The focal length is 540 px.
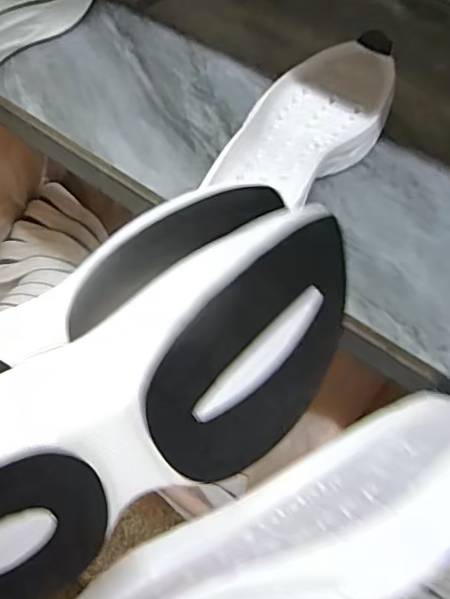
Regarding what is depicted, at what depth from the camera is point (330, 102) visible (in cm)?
60.2

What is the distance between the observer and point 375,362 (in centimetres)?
49.8

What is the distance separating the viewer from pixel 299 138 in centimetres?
58.1

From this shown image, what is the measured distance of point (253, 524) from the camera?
0.307 m

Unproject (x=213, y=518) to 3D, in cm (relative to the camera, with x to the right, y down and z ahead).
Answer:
(-0.8, 13.1, 30.6)

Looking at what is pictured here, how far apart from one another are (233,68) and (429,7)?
254mm

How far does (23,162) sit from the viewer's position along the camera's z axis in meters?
1.298

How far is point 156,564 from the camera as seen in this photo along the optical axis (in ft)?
0.929

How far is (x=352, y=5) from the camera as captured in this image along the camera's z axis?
774 mm

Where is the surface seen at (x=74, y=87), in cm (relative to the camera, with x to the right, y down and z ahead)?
(-16.8, -21.4, 60.8)

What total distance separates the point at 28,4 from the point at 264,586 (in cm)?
60.1

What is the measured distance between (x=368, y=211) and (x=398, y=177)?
0.163 feet

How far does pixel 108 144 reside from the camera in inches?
21.95

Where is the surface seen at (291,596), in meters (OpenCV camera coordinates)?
(0.029, 0.135, 0.235)

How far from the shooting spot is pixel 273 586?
9.31 inches
